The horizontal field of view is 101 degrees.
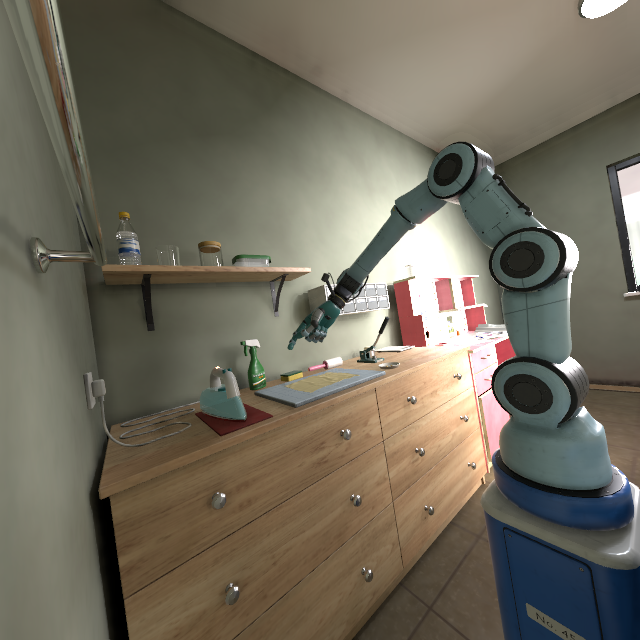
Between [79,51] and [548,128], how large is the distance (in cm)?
365.5

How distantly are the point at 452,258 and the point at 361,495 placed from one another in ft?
8.015

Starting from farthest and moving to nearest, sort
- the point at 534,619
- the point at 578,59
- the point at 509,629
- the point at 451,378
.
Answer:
1. the point at 578,59
2. the point at 451,378
3. the point at 509,629
4. the point at 534,619

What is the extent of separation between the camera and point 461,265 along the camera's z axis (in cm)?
273.4

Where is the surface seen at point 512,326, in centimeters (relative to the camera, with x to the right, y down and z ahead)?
(37.4, 1.3, 50.5)

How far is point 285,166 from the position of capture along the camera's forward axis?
150.9cm

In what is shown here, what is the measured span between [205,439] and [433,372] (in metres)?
1.009

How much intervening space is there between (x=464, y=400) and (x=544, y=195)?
9.328ft

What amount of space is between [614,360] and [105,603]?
3.900 metres

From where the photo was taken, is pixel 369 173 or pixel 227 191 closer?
pixel 227 191

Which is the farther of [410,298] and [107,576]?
[410,298]

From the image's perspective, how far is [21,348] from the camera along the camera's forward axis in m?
0.265

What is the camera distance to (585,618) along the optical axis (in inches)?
15.57

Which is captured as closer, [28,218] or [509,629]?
[28,218]

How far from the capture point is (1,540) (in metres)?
0.182

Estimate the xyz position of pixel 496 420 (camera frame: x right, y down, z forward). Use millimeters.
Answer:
(1111, 633, 1636)

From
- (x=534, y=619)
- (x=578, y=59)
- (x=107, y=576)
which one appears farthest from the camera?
(x=578, y=59)

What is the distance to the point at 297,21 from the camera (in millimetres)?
1352

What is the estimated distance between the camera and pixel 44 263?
34.9 centimetres

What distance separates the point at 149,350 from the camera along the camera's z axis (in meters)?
1.021

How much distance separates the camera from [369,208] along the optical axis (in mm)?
1926

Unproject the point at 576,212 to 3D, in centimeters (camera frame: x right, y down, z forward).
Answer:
(261.6, -109.7, 265.0)

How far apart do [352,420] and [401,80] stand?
7.322 feet
